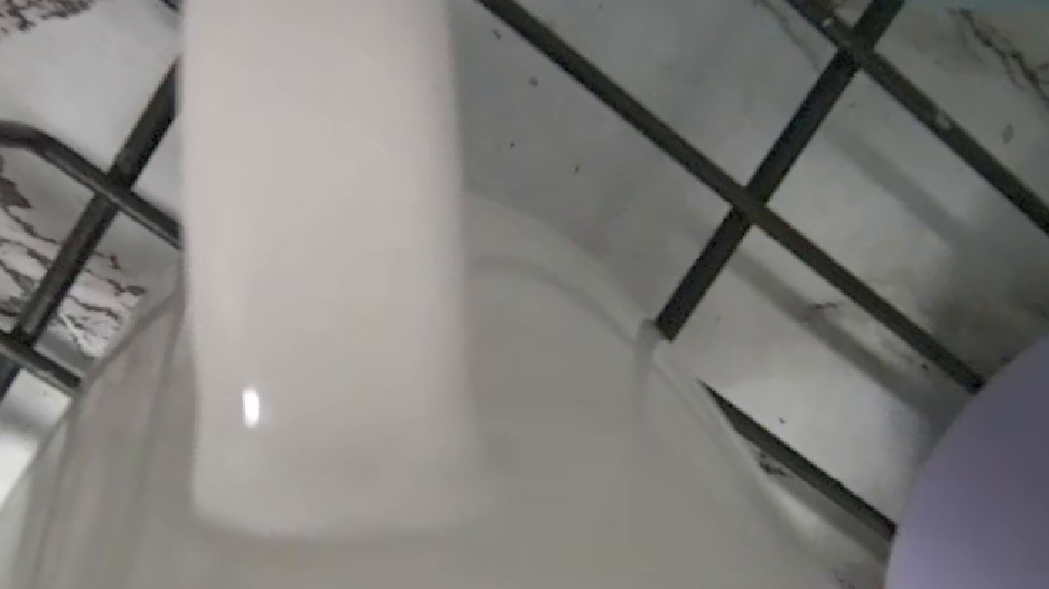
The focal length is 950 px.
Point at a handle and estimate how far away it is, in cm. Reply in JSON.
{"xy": [320, 87], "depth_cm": 6.0}
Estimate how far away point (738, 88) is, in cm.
16.2
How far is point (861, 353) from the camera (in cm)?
17.6
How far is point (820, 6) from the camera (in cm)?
16.1
